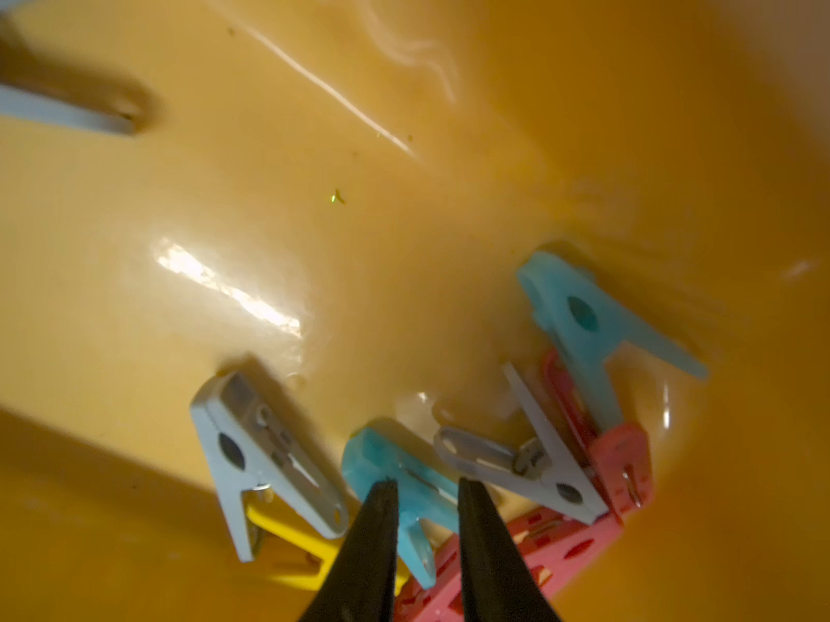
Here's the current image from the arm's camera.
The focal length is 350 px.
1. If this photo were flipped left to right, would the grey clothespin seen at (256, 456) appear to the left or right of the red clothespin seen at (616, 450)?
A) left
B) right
B
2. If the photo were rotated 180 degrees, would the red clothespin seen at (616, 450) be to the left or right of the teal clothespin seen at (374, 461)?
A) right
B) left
B
